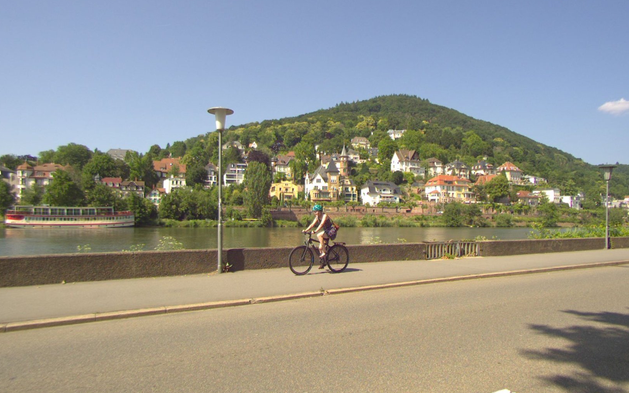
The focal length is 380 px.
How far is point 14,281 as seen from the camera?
24.1 feet

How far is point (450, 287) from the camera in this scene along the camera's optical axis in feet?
27.1

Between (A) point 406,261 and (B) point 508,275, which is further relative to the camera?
(A) point 406,261

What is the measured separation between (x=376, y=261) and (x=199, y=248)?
5.41 meters

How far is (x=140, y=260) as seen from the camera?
856 cm

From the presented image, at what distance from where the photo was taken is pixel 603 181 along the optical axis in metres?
20.7

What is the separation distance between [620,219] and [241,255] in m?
27.8

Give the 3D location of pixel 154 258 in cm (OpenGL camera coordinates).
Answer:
(-375, -138, -872)

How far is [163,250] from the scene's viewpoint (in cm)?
883

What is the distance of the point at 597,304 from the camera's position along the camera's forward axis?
6777mm

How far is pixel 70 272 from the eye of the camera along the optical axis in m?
7.82

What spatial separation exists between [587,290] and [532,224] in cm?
1457

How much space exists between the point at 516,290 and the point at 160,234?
28.1 ft

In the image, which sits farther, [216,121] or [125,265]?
[216,121]

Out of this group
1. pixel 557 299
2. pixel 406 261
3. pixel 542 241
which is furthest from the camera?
pixel 542 241

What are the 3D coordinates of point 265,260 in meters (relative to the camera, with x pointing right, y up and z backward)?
(-1.33, -1.68, -10.27)

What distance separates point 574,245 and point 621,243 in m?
5.29

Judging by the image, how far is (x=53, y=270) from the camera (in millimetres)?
7683

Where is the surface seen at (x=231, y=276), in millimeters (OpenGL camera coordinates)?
(-1933, -1790, -8763)

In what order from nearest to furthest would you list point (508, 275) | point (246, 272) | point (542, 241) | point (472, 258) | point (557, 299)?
point (557, 299), point (246, 272), point (508, 275), point (472, 258), point (542, 241)

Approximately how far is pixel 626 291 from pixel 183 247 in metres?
9.79

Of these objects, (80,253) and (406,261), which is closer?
(80,253)

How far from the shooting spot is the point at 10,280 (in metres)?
7.29
